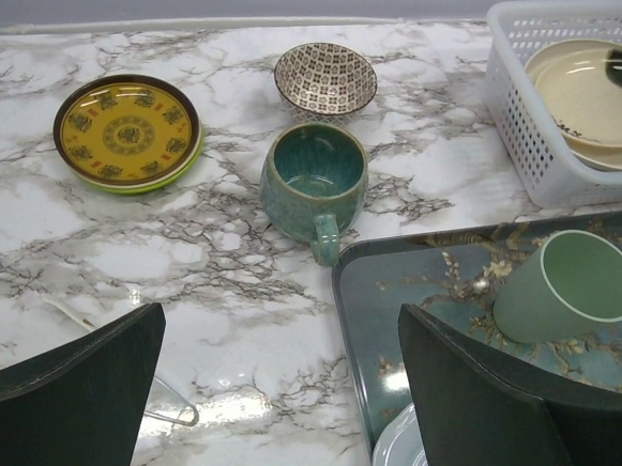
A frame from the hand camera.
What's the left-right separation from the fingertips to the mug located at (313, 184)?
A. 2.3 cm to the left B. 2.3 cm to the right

B. 2.3 cm to the right

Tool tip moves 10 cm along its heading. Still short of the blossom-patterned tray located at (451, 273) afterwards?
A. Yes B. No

A. Yes

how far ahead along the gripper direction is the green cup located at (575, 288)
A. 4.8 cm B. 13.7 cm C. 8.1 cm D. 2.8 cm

B. 13.7 cm

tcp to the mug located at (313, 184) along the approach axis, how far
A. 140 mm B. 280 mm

B. 280 mm

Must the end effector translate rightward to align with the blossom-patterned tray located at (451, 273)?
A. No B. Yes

B. Yes

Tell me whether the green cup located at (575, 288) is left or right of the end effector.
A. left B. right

B. right

